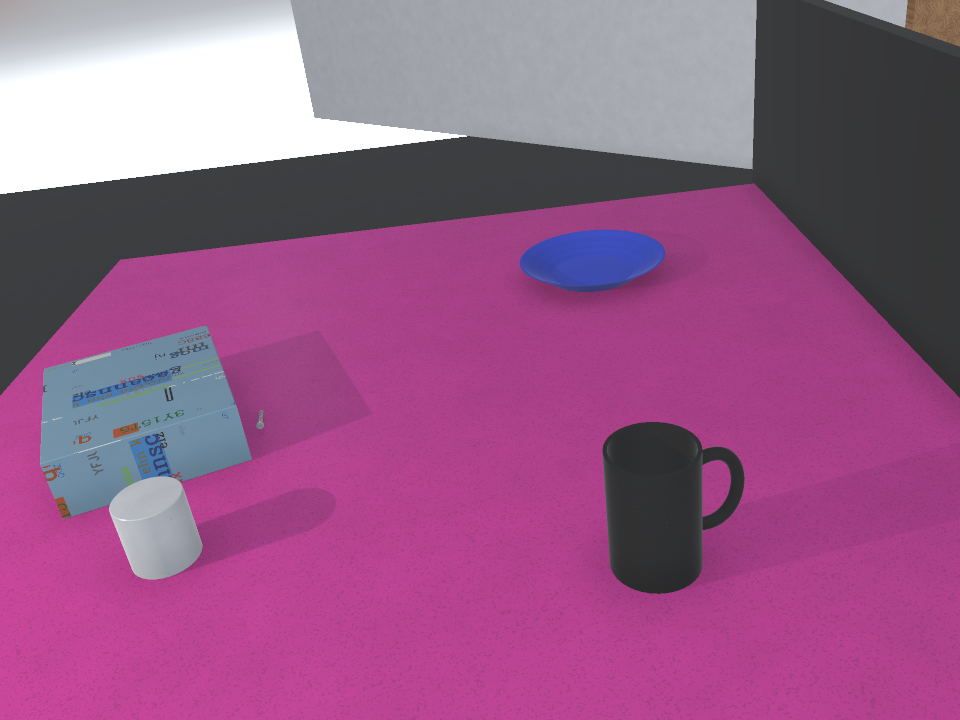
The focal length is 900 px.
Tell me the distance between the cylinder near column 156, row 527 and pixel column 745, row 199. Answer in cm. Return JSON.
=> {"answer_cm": 96.3}
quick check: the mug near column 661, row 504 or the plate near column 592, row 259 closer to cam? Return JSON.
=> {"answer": "mug"}
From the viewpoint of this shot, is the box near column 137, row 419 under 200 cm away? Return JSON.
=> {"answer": true}
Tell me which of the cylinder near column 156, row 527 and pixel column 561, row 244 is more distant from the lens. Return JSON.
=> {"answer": "pixel column 561, row 244"}
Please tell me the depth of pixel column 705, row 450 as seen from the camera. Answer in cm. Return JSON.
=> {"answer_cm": 63.7}
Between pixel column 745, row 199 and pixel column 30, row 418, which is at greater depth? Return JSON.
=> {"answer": "pixel column 745, row 199"}
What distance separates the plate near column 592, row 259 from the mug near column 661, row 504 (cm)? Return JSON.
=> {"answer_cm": 62.1}
